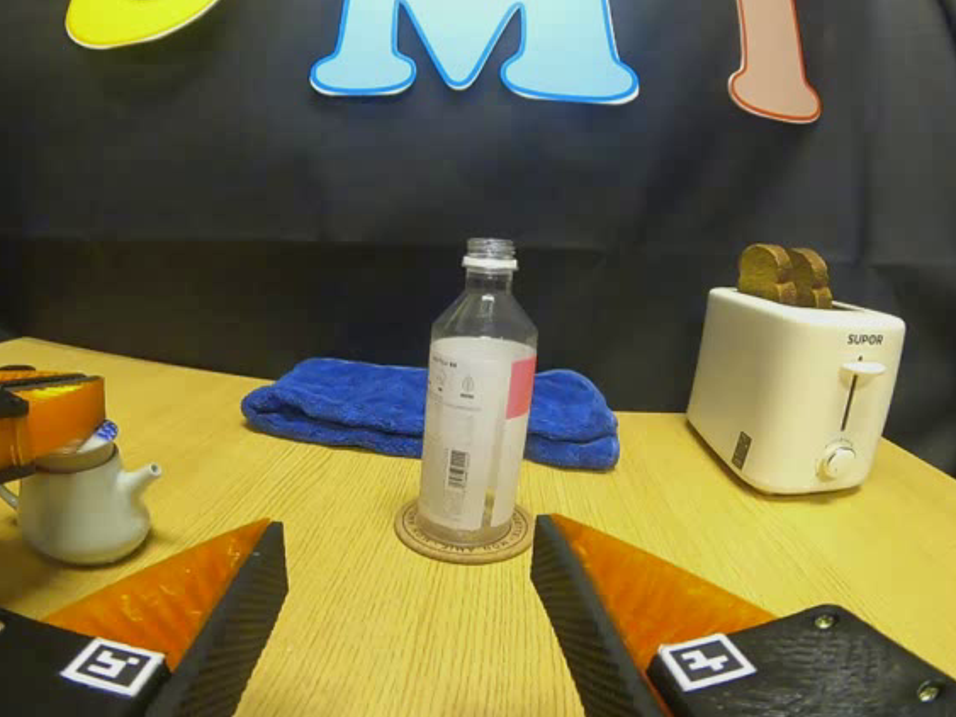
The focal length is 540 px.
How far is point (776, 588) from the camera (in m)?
0.205
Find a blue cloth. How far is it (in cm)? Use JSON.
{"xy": [345, 403], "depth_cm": 43.8}
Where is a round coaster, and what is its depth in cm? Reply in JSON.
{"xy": [511, 542], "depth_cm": 27.8}
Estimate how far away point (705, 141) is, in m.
0.489
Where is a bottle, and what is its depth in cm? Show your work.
Location: (481, 372)
Edge pixels: (429, 388), (530, 396)
Apparent size = √((530 − 429)² + (396 − 388)²) = 101 px
Real size ≈ 5.2 cm
Distance from the camera = focal length × real size / apparent size = 540 × 5.2 / 101 = 27.8 cm
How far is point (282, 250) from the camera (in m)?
0.557
